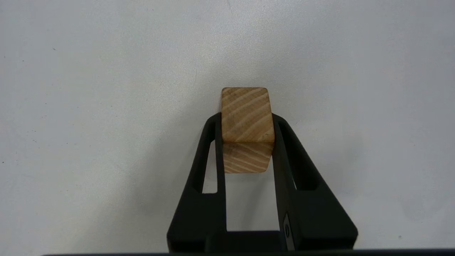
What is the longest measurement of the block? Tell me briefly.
Somewhere around 4.4 cm.
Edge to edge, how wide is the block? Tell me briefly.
2.3 cm, roughly.
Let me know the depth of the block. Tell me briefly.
Depth: 10.5 cm.
